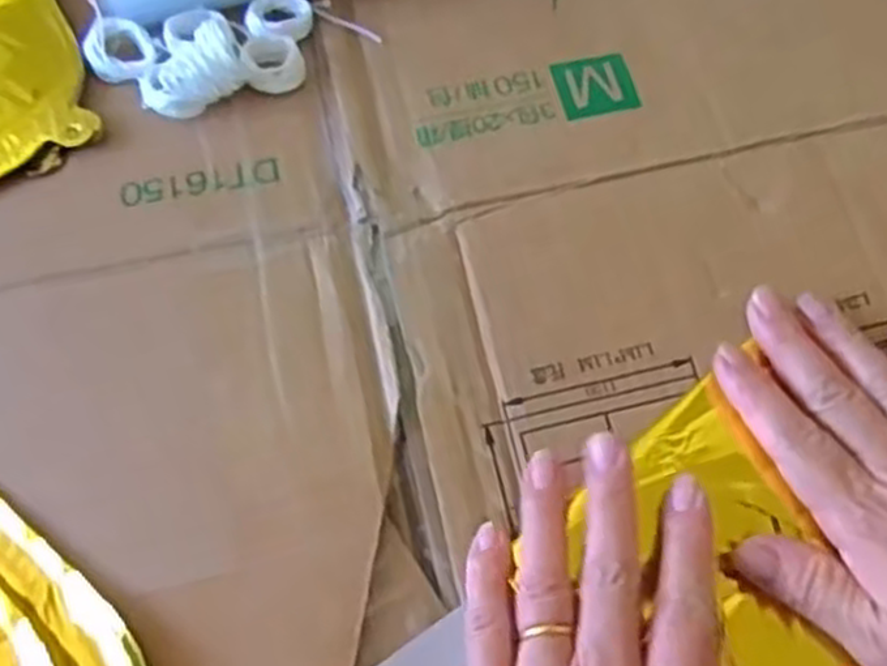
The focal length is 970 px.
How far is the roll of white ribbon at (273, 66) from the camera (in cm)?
42.1
